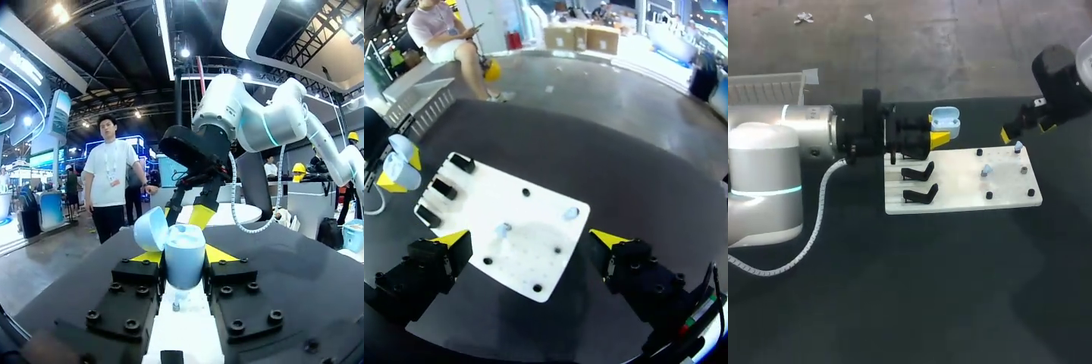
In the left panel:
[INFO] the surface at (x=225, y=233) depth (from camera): 53 centimetres
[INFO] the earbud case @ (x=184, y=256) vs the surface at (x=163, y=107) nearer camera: The earbud case @ (x=184, y=256)
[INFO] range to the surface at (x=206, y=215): 20 centimetres
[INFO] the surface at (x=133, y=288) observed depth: 6 centimetres
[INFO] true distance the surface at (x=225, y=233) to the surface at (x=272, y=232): 17 centimetres
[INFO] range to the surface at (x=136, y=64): 368 centimetres
